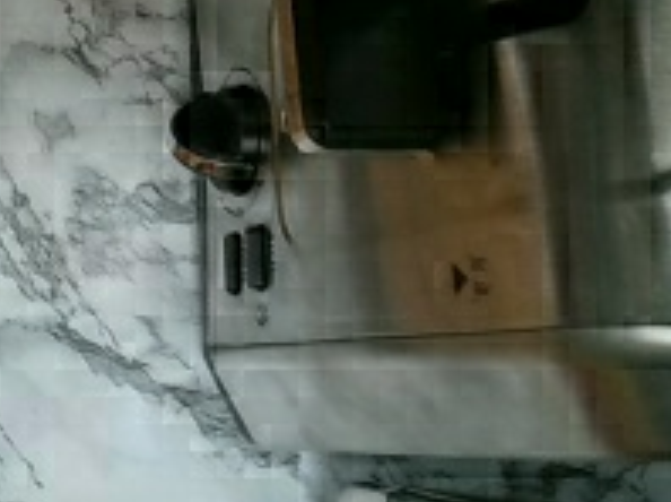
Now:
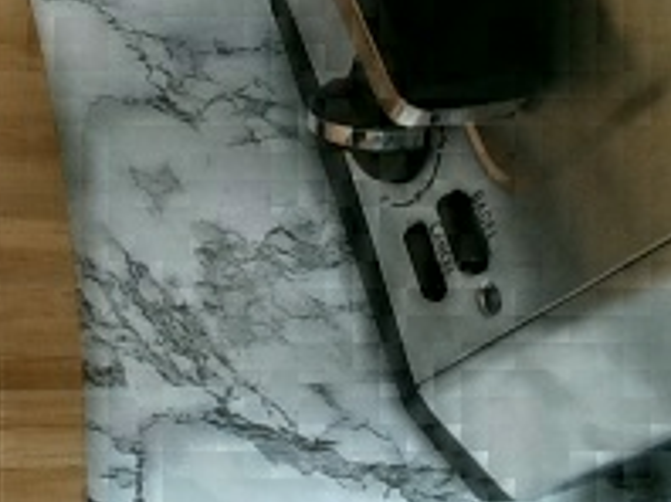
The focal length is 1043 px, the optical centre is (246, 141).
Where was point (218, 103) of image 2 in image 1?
[125, 63]
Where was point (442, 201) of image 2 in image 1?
[250, 228]
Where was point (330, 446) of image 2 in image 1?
[143, 366]
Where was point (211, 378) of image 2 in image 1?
[60, 298]
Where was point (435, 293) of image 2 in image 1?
[233, 290]
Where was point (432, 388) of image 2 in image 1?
[217, 355]
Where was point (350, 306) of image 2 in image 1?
[192, 258]
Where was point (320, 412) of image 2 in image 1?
[143, 339]
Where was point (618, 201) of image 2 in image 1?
[344, 294]
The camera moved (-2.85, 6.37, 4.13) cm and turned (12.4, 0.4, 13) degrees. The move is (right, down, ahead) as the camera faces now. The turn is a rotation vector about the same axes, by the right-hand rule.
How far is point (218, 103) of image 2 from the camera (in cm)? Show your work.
In image 1: (125, 63)
Lens distortion: small
Corrected for the turn = (125, 63) rotated by (-12.4, -0.4, -13) degrees = (128, 319)
Shift in y = 319 − 103 = 216 px
Pixels from centre = 319 − 141 = 178 px
Depth = (focal length × move down − pixels from centre × move ahead) / shift = (1043 × 6.37 − 178 × 4.13) / 216 = (6643.91 − 735.14) / 216 = 5908.77 / 216 = 27.4 cm
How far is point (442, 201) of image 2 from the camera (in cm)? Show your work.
In image 1: (250, 228)
Lens distortion: small
Corrected for the turn = (250, 228) rotated by (-12.4, -0.4, -13) degrees = (289, 459)
Shift in y = 459 − 201 = 258 px
Pixels from centre = 459 − 141 = 318 px
Depth = (focal length × move down − pixels from centre × move ahead) / shift = (1043 × 6.37 − 318 × 4.13) / 258 = (6643.91 − 1313.34) / 258 = 5330.57 / 258 = 20.7 cm
